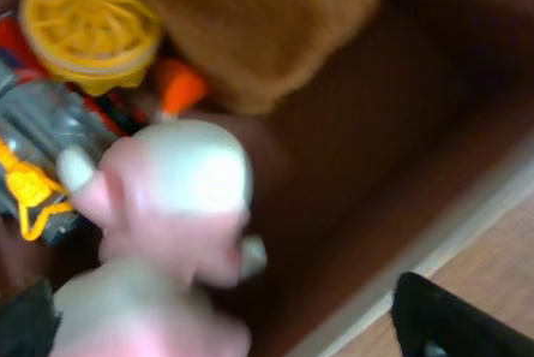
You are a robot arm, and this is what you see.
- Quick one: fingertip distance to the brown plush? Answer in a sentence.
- The gap between the jaw tips and the brown plush is about 9.4 centimeters.
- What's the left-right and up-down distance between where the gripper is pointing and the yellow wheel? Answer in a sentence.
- For the TCP to aim directly at the yellow wheel, the required in-plane correction is 5.2 centimeters left and 5.1 centimeters up.
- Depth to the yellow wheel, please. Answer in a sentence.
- The yellow wheel appears at a camera distance of 15.0 centimeters.
